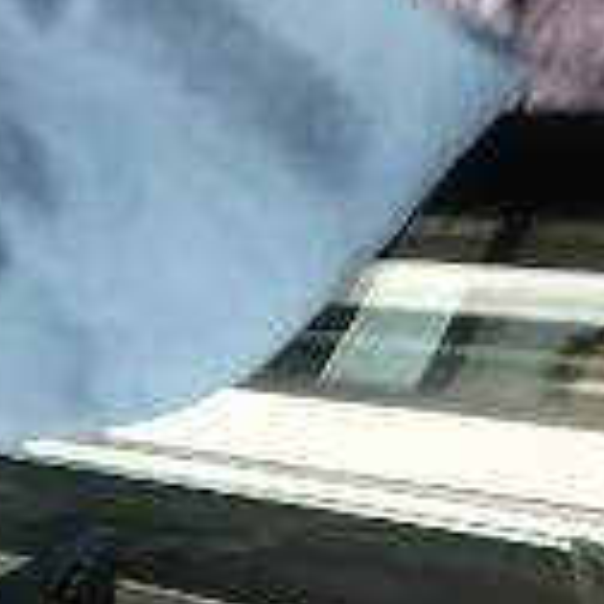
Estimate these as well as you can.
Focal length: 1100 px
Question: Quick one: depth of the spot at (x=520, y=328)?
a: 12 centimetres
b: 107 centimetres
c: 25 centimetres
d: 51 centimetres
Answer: c: 25 centimetres

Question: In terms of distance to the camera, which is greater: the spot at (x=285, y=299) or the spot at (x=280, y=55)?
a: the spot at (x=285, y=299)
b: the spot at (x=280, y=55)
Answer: a: the spot at (x=285, y=299)

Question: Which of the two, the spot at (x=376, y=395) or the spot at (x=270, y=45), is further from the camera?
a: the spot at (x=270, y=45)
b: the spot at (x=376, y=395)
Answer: b: the spot at (x=376, y=395)

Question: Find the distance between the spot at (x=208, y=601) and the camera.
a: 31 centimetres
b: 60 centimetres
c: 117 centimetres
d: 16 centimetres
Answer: a: 31 centimetres

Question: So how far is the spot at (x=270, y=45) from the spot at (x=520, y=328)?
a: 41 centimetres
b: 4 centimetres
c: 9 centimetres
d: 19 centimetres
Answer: c: 9 centimetres

